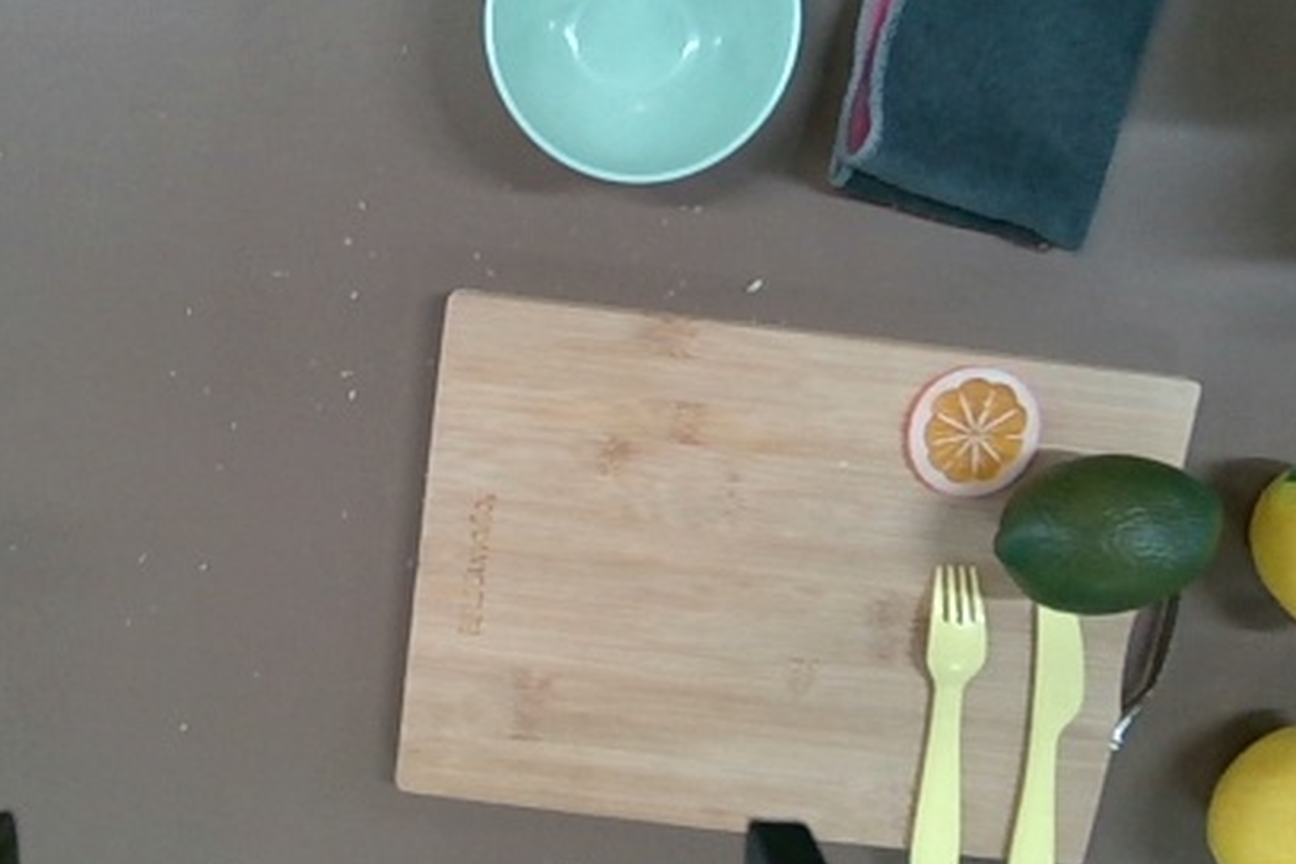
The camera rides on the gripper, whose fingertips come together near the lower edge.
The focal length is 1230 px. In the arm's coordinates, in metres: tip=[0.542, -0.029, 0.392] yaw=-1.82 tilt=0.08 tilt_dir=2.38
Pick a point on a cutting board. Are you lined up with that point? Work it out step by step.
Cutting board: pixel (681, 541)
Going straight down, the gripper lands at: (476, 375)
Offset right in the picture ≈ 0.091 m
Offset up in the picture ≈ -0.076 m
Picture right, in the arm's axes = (cos(yaw), sin(yaw)) = (cos(-1.82), sin(-1.82)) = (-0.247, -0.969)
Picture up, in the arm's axes = (-sin(yaw), cos(yaw)) = (0.969, -0.247)
Move = offset right · picture right + offset up · picture up = 0.091 · (-0.247, -0.969) + (-0.076) · (0.969, -0.247) = (-0.096, -0.069) m
New position = tip + move = (0.542, -0.029) + (-0.096, -0.069) = (0.446, -0.098) m
Distance to move = √((-0.096)² + (-0.069)²) = 0.118 m
Lined up (within 0.02 m)? 0.118 ≥ 0.02, so no
